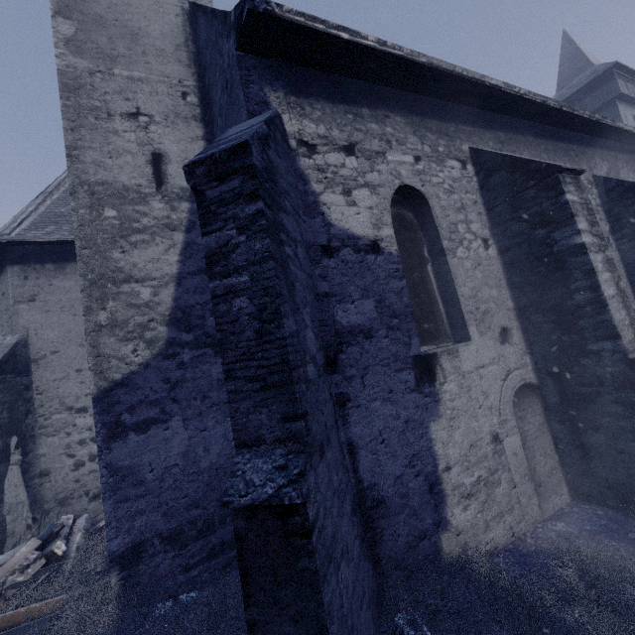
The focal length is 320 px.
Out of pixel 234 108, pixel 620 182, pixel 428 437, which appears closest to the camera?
pixel 428 437

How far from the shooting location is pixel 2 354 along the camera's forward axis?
7.20 meters

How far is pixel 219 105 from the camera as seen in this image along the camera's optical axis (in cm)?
540

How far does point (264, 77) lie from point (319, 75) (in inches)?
36.9

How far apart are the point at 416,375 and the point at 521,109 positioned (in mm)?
6151

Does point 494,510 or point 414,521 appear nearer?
point 414,521

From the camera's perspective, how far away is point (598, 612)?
120 inches

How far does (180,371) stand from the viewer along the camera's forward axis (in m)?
5.31

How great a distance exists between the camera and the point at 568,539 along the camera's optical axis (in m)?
4.26

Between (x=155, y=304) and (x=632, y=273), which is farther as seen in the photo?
(x=632, y=273)

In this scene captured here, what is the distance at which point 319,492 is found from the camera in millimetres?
2514

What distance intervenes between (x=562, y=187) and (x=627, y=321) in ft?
7.03

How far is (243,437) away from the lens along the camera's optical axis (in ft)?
8.34

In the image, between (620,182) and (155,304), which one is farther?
(620,182)

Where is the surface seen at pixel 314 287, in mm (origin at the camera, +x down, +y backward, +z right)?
(-375, -3930, -43)

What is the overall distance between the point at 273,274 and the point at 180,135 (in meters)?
5.37

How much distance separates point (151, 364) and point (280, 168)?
3719 mm

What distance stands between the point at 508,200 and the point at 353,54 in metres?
3.36

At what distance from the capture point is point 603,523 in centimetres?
442

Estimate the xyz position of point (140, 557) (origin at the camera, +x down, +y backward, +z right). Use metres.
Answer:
(3.46, -4.58, -2.55)

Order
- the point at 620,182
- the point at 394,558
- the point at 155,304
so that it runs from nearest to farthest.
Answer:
the point at 394,558, the point at 155,304, the point at 620,182

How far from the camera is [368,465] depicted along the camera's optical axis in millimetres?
3789

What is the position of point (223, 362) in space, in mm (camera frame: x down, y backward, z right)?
(379, -2664, -787)
